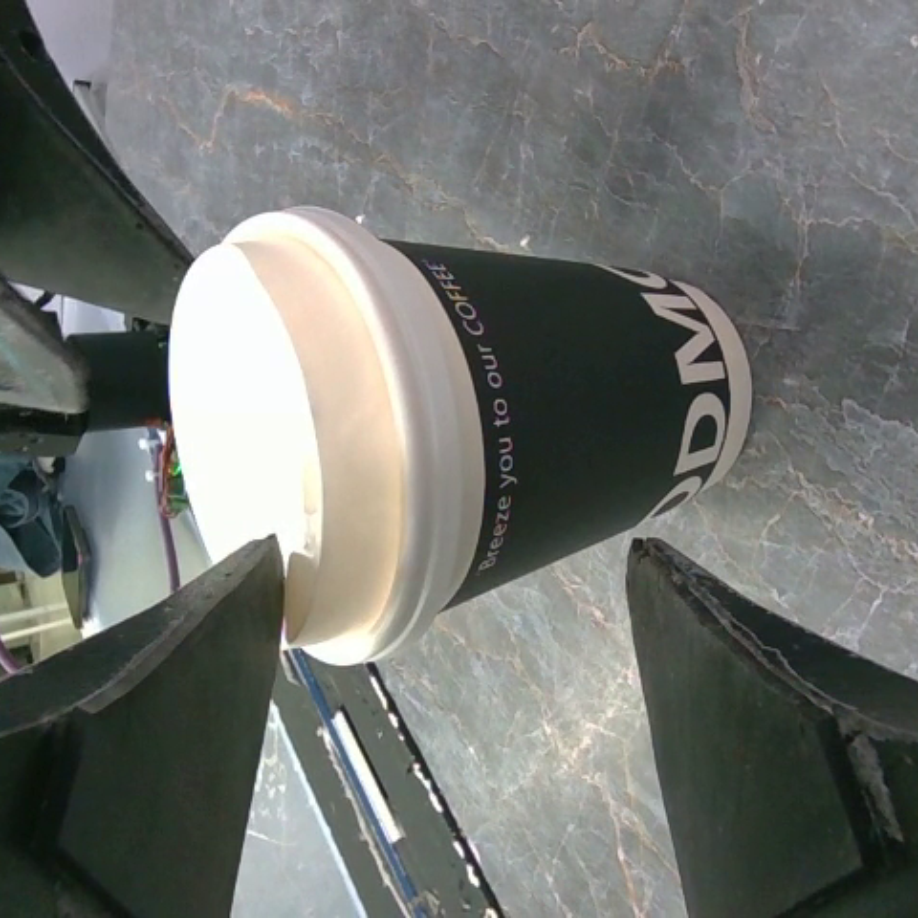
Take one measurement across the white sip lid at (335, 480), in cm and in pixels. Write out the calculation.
Real span ≈ 7.4 cm
Edges: (288, 212), (367, 658)
Span in pixels = √((367 - 288)² + (658 - 212)²) = 453 px
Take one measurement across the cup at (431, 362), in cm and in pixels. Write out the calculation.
Real span ≈ 6.7 cm
Edges: (364, 229), (536, 567)
Span in pixels = √((536 - 364)² + (567 - 229)²) = 379 px
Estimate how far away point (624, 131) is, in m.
0.23
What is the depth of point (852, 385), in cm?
18.4
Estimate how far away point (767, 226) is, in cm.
19.5
